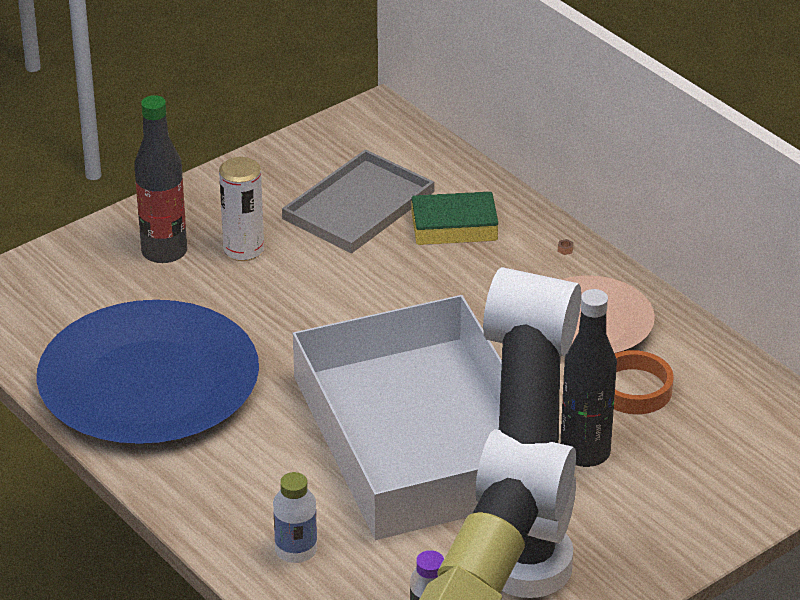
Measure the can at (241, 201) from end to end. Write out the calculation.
Physical size ≈ 13.9 cm
Endpoints: (239, 157), (244, 260)
Apparent size = sqrt((244 - 239)^2 + (260 - 157)^2) = 103 px
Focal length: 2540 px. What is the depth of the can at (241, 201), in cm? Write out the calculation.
Depth = focal length * physical size / apparent size = 2540 * 13.9 / 103 = 342.8 cm
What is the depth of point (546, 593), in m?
2.807
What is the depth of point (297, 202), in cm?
336.2
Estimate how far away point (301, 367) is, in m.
3.055
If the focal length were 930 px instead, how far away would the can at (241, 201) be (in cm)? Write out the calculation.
Depth = focal length * physical size / apparent size = 930 * 13.9 / 103 = 125.5 cm
